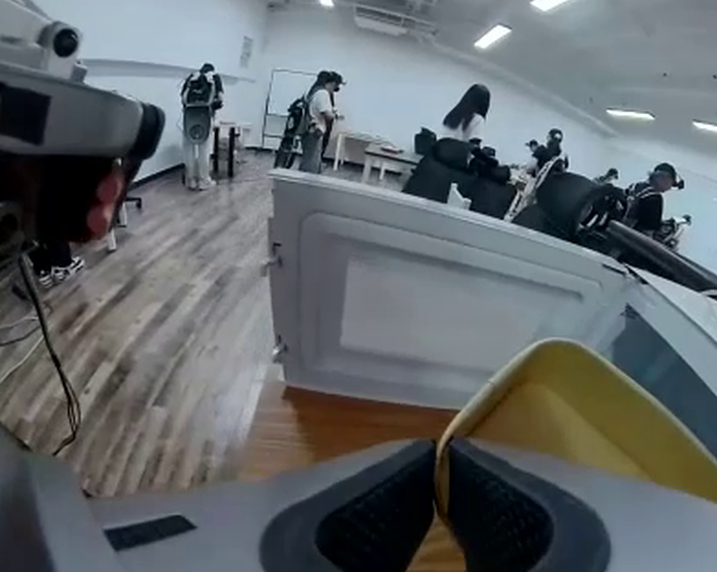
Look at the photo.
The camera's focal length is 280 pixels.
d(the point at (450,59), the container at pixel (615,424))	557.3 centimetres
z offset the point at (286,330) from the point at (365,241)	6.1 centimetres
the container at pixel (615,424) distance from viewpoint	9.4 centimetres
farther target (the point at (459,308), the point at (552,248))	the point at (459,308)
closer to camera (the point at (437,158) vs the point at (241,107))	the point at (437,158)
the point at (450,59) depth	384.0 centimetres
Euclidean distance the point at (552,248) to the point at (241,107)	610.0 centimetres
